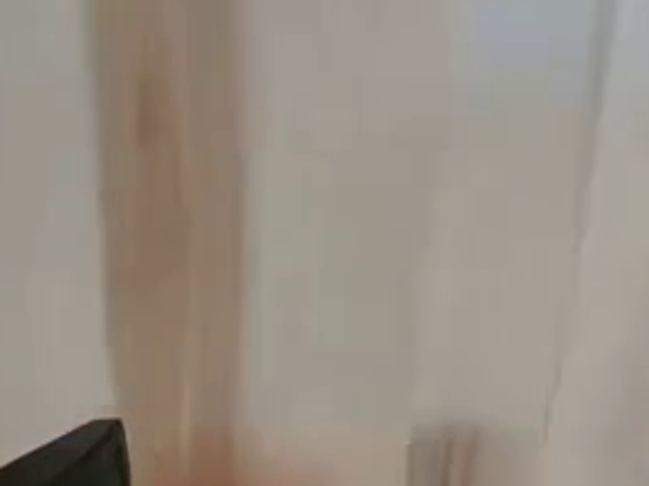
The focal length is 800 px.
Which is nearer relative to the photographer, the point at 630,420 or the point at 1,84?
the point at 1,84

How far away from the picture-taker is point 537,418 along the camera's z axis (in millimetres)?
239

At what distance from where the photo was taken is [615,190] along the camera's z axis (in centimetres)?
22.1

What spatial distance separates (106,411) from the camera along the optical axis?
232mm

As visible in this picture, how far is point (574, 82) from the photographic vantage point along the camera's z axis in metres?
0.213

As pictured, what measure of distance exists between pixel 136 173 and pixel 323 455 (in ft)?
0.329

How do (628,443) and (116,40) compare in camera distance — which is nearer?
(116,40)

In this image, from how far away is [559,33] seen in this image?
0.687 feet

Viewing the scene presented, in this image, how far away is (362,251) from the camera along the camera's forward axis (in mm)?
223

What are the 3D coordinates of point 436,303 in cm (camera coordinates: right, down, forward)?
(3.2, 1.8, 22.8)

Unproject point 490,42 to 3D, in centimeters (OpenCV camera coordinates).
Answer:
(4.3, -5.1, 20.9)

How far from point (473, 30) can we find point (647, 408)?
0.125 metres

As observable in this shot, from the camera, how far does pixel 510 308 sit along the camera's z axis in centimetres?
22.9

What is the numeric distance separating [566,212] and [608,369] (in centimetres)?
5.2

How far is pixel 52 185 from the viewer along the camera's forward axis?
21.4cm

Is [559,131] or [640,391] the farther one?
[640,391]

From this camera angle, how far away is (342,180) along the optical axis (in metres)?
0.217

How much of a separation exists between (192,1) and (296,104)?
35mm

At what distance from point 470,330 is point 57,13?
13.9cm

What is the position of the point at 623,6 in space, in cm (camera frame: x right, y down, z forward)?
(7.6, -6.0, 20.8)
